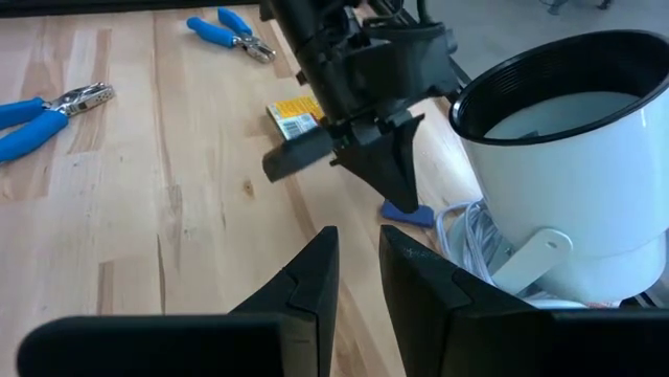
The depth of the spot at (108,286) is 0.263 m.
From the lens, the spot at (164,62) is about 0.441 m away.
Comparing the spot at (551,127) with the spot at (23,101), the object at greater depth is the spot at (23,101).
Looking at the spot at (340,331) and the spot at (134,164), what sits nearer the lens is the spot at (340,331).
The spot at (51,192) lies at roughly 0.307 m from the camera.
